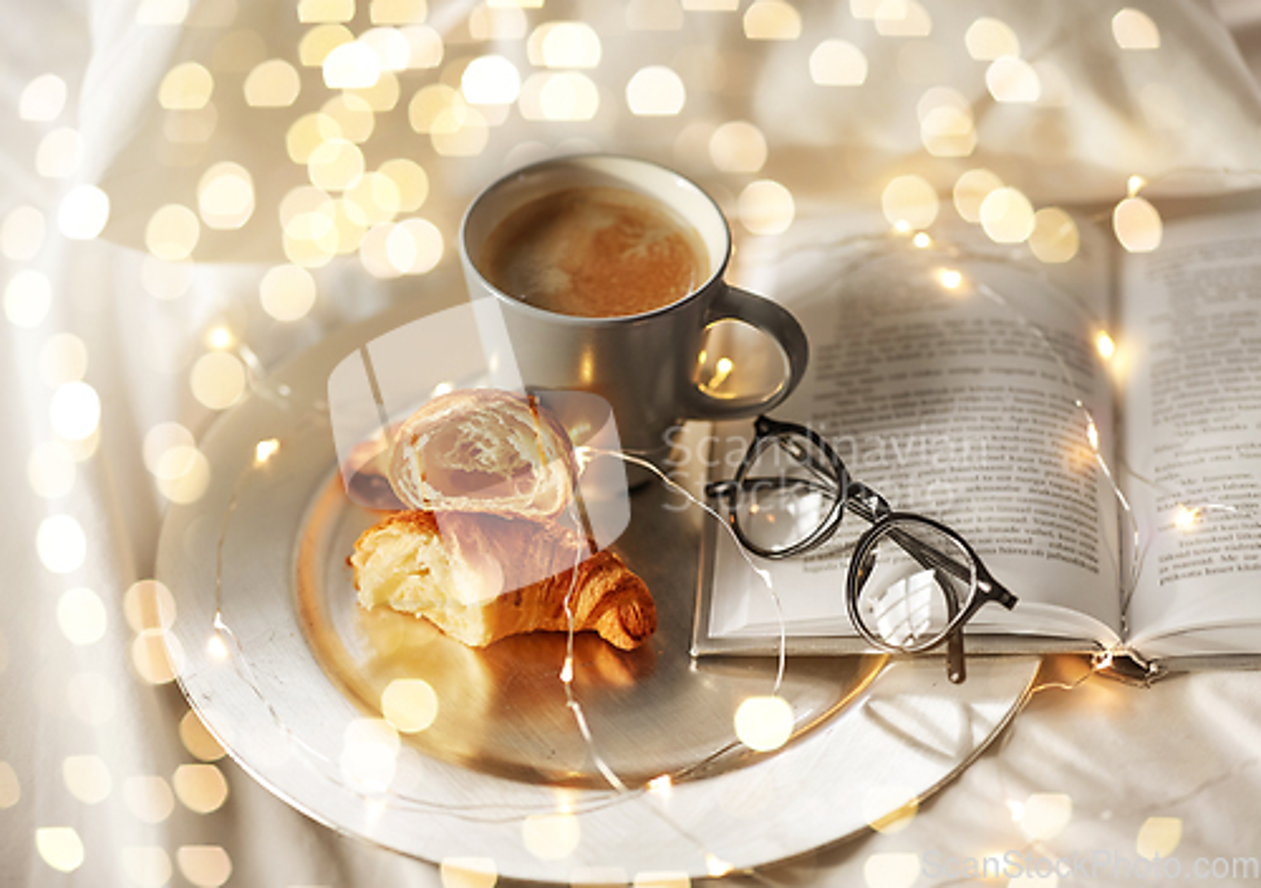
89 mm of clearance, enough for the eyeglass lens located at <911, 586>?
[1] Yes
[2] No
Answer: 1
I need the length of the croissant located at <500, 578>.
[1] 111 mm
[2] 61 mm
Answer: 1
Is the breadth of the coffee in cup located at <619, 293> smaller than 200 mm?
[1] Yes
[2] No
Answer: 1
